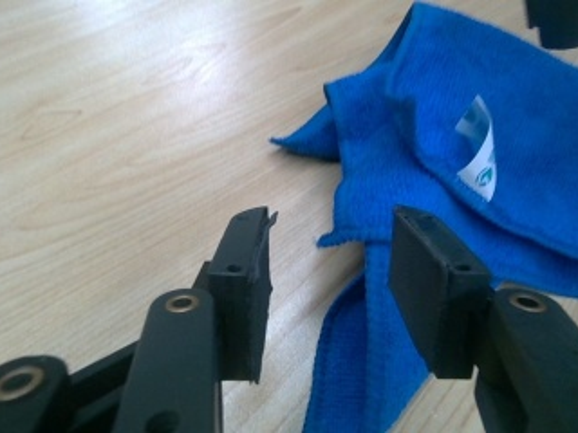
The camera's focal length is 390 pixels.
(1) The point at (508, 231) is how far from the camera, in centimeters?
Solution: 16.0 cm
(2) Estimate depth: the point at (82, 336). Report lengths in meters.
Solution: 0.143 m
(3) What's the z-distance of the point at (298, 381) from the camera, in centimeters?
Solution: 13.9 cm
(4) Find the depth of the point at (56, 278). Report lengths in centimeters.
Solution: 15.5 cm
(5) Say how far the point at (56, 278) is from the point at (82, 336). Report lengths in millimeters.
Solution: 28 mm
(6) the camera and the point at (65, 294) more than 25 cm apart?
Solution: no
